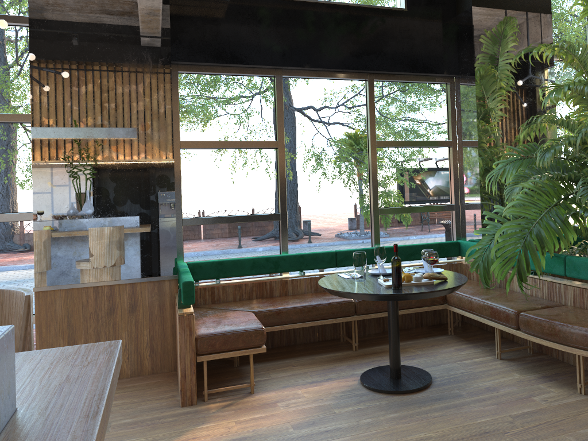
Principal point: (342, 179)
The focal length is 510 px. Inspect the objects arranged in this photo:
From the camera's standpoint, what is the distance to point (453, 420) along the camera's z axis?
122 inches

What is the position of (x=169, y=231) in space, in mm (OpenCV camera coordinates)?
(-1422, 428, 4194)

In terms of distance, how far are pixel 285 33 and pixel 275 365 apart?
302 cm

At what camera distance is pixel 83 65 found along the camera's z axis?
402 centimetres

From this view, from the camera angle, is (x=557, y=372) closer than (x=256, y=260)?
Yes

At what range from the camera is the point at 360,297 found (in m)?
3.34

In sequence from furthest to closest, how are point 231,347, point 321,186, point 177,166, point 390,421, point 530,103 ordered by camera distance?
point 530,103 > point 321,186 > point 177,166 > point 231,347 > point 390,421

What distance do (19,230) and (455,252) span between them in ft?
13.3

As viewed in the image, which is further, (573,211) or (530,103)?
(530,103)

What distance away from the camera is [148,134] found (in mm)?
4166

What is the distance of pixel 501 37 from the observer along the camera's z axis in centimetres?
538

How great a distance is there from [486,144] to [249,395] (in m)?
3.31

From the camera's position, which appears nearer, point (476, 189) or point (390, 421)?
point (390, 421)

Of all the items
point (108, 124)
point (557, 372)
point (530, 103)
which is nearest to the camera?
point (557, 372)

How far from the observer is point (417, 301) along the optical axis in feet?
15.3

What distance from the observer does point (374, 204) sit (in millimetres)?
5233

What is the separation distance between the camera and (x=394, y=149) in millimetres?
5396

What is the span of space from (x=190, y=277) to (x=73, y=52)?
6.58ft

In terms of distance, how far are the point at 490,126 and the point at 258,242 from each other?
264 centimetres

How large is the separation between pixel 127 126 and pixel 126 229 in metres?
0.83

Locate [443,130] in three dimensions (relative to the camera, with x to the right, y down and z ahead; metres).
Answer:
(1.10, -0.55, 5.60)

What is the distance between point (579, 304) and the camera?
388 centimetres

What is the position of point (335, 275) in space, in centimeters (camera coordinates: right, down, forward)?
(-5, 76, 405)
